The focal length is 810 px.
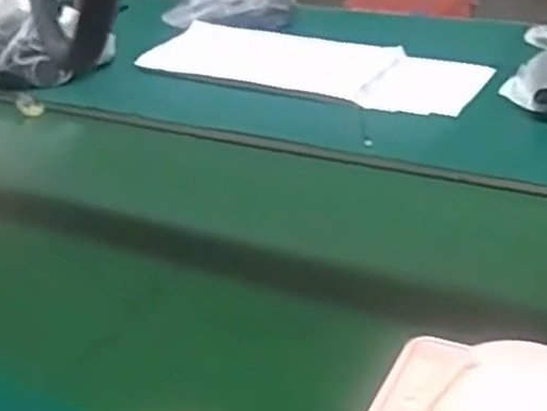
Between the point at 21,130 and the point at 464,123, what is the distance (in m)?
0.535

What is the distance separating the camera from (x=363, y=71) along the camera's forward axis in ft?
3.104

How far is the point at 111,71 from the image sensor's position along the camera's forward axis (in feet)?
3.402

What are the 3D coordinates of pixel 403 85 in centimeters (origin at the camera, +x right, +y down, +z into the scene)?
(14.6, -13.5, 91.4)

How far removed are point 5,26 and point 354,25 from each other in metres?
0.463

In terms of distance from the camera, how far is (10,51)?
102.3cm

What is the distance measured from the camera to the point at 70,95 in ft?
3.200

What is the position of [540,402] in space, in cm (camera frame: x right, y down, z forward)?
(15.6, 11.6, 46.7)

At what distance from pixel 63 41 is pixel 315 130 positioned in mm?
365

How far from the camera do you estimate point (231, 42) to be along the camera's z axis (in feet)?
3.487

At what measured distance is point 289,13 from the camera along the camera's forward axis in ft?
3.718

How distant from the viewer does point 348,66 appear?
3.152ft

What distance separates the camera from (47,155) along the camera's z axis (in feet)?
3.343

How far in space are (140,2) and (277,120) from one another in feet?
1.503

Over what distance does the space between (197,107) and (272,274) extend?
0.292 meters

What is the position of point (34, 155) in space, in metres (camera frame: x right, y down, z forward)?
(-0.298, -0.061, 1.022)

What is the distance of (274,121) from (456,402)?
48.0cm

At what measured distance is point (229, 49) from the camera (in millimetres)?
1052
